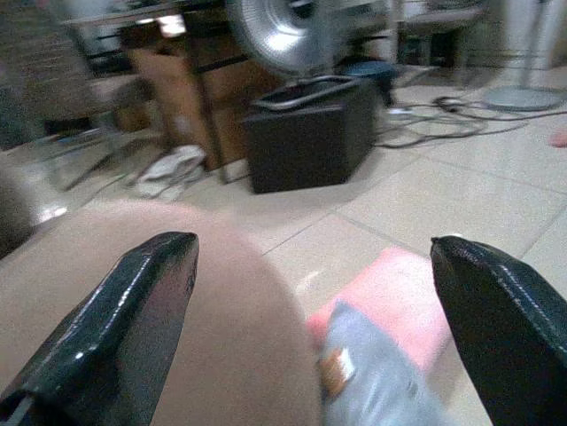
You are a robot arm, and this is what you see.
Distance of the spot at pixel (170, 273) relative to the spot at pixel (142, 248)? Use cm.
1.0
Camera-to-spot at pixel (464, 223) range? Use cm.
104.1
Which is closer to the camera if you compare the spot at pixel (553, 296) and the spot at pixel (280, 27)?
spot at pixel (553, 296)
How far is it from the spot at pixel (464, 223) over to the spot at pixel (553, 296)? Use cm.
107.8
